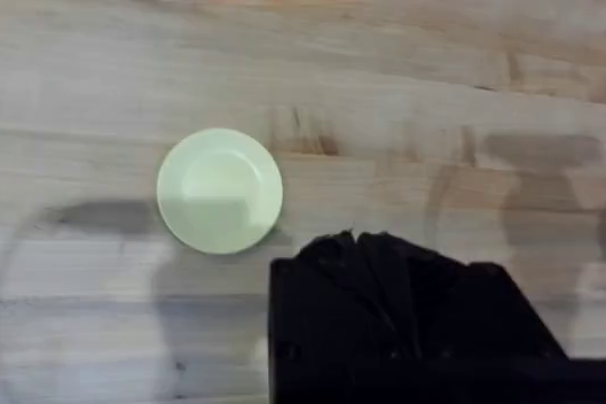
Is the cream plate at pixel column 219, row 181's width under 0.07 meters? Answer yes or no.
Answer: no
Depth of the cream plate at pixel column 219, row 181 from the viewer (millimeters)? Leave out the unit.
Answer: 386
